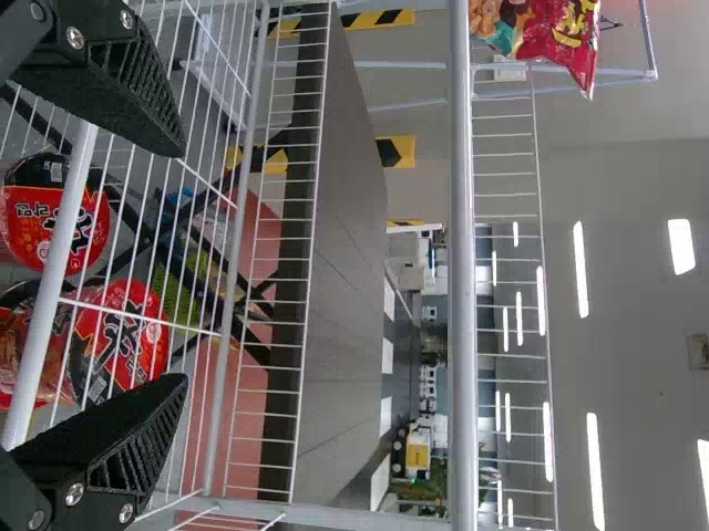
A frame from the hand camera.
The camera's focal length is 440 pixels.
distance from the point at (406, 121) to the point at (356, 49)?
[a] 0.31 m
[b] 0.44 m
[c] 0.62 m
b

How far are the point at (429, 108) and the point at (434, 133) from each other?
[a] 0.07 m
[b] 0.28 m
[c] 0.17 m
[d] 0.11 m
d

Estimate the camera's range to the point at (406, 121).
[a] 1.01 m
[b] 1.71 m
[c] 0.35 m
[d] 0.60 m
b

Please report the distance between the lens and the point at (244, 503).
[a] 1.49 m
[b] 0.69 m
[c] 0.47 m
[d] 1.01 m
c

